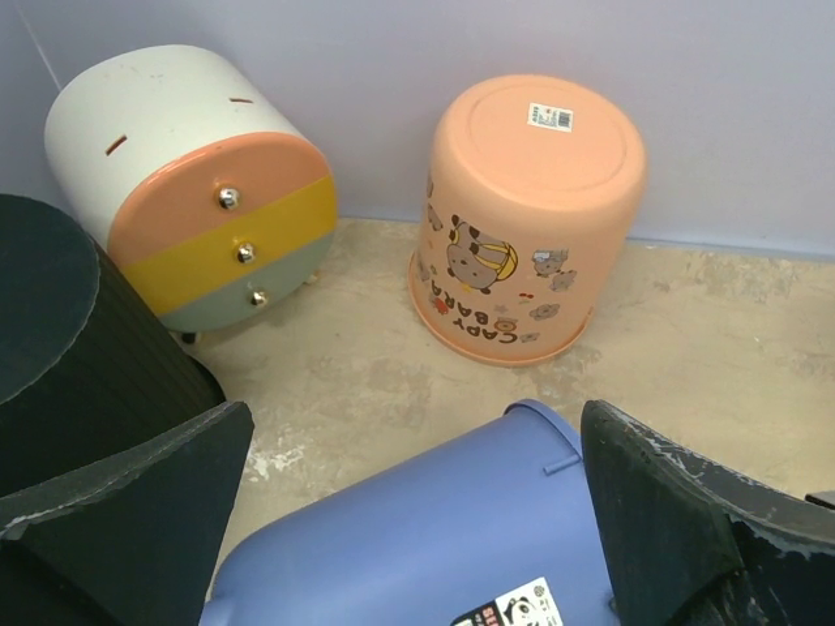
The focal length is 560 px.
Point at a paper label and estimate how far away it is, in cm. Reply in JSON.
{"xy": [551, 118], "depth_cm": 54.0}
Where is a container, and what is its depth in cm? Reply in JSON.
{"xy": [197, 185], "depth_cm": 47.0}
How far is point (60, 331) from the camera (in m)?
0.335
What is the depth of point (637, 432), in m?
0.115
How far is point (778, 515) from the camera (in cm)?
7.4
